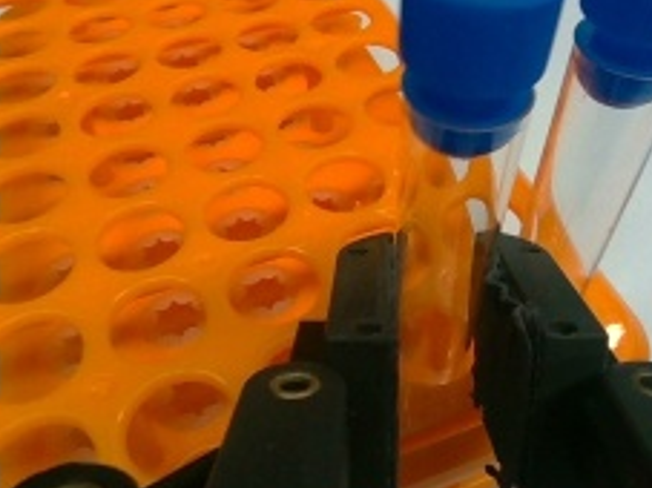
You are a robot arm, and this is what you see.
Can you see whether point <208, 322> or the orange rack at <127, 210> is farther from the camera?
[a] point <208, 322> [b] the orange rack at <127, 210>
b
How far does the blue-capped tube at <460, 182> lie from the point of view of this shot?
[a] 11 centimetres [b] 6 centimetres
b
Find the depth of point <475, 328>.
[a] 9 centimetres [b] 41 centimetres [c] 19 centimetres
a
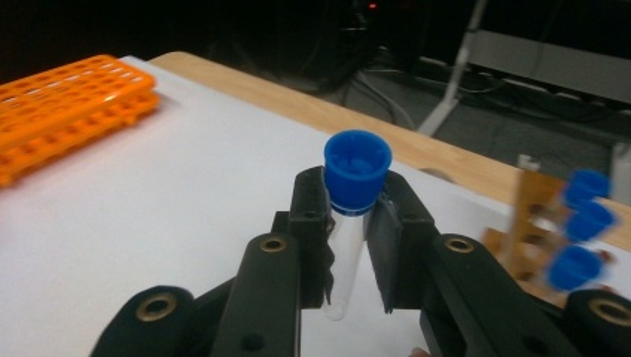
Can you see whether point <448, 119> or the wooden rack at <535, 208> is farther from the camera?
[a] the wooden rack at <535, 208> [b] point <448, 119>
b
How far does point <213, 100> lie from the point of view of this shot?
[a] 46 centimetres [b] 75 centimetres [c] 28 centimetres
a
Find the depth of point <527, 232>.
[a] 5 centimetres [b] 19 centimetres [c] 10 centimetres [d] 37 centimetres
b
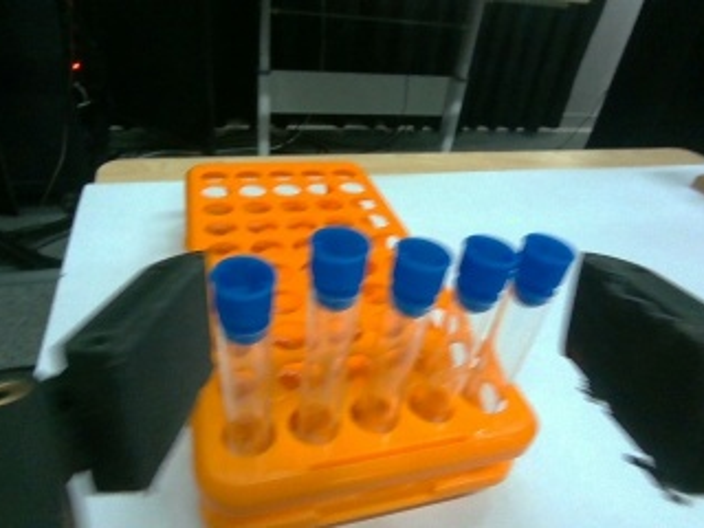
Can you see whether the orange rack at <364, 438> or point <166, 476> is farther from the camera?
[a] point <166, 476> [b] the orange rack at <364, 438>
a
How far does point <399, 392> lie from the point of view of this shot?
[a] 16 centimetres [b] 8 centimetres
a
Find the depth of point <115, 284>.
[a] 115 centimetres [b] 29 centimetres [c] 58 centimetres
b
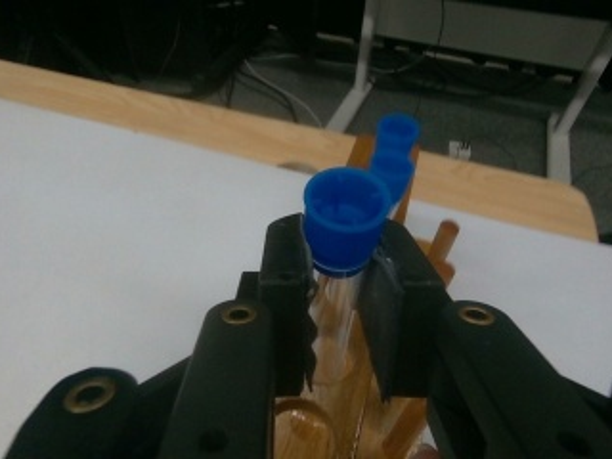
Can you see whether point <465, 92> or point <578, 287> is farther from the camera?
[a] point <578, 287> [b] point <465, 92>
b
How far does point <109, 102> lie from the point of view of this shot?
[a] 45 centimetres [b] 122 centimetres [c] 201 centimetres [d] 74 centimetres
a
Find the depth of point <21, 326>.
[a] 10 centimetres [b] 37 centimetres [c] 24 centimetres [d] 15 centimetres
c
